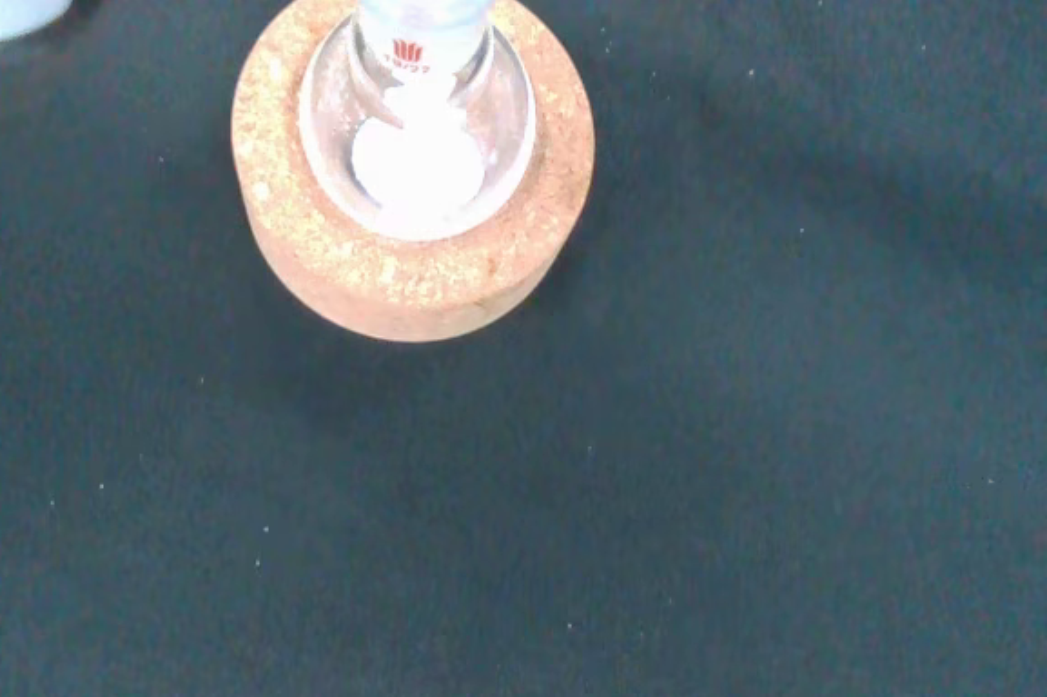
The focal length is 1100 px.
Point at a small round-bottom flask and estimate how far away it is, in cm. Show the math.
Pixel: (416, 118)
Edges: (300, 118), (534, 118)
Size in pixels = 534 - 300 = 234 px
True size ≈ 4.9 cm
Distance = focal length * true size / size in pixels = 1100 * 4.9 / 234 = 23.0 cm
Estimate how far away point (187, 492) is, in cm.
24.9
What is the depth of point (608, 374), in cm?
26.6
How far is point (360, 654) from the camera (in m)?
0.247
